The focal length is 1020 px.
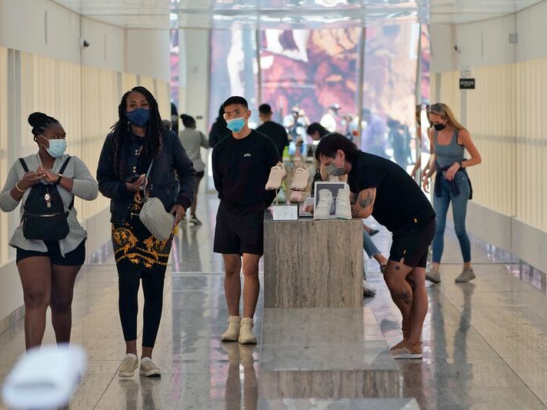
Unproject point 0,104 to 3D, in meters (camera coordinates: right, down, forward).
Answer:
(-1.91, -0.71, 7.10)

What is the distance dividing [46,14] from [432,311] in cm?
396

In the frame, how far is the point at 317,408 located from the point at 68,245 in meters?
1.87

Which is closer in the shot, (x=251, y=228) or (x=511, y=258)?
(x=251, y=228)

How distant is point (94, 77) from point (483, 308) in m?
4.95

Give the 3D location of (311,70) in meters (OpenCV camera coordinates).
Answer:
(0.86, -3.00, 22.60)

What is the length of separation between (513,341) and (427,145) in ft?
11.8

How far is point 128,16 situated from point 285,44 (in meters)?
12.6

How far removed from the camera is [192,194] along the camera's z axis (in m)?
5.32

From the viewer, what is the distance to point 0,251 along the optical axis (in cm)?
714

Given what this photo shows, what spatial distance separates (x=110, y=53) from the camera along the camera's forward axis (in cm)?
1017

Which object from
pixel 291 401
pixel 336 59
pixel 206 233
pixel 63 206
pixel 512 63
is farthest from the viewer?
pixel 336 59

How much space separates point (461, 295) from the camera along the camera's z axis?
795 centimetres

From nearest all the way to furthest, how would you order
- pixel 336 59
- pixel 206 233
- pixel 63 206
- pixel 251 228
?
pixel 63 206 < pixel 251 228 < pixel 206 233 < pixel 336 59

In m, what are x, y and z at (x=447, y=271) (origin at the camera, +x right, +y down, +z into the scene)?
(1.56, 0.60, 9.13)

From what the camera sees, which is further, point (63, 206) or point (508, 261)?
point (508, 261)

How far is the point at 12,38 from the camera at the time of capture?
7196 mm

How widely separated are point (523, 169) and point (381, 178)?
4700mm

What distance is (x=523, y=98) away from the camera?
31.4 ft

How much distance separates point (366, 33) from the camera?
22079mm

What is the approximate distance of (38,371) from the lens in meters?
5.54

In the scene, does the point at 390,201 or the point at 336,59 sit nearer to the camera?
the point at 390,201

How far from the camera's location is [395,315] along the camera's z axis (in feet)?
23.6
